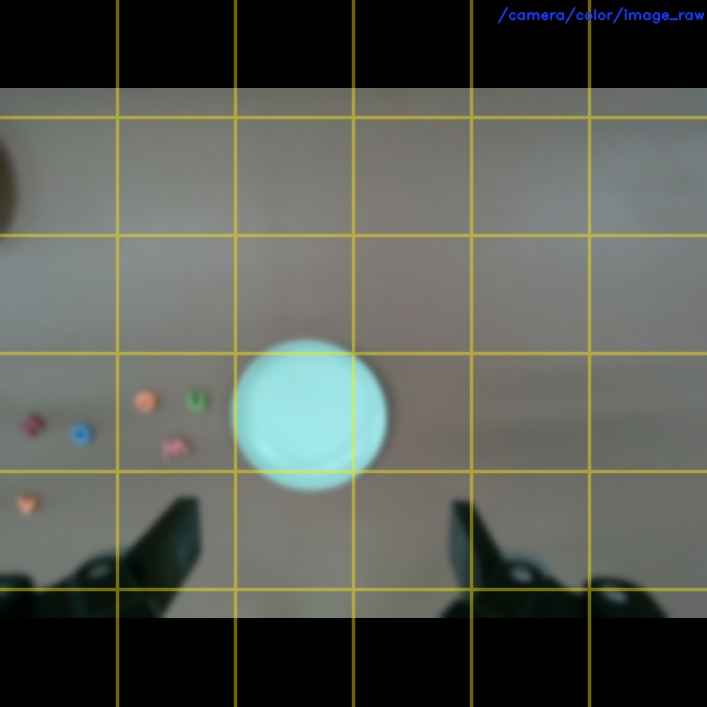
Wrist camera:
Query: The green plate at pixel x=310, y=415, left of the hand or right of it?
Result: Hmm, left.
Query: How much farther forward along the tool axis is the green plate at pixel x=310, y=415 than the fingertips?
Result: Roughly 399 mm ahead of the tips.
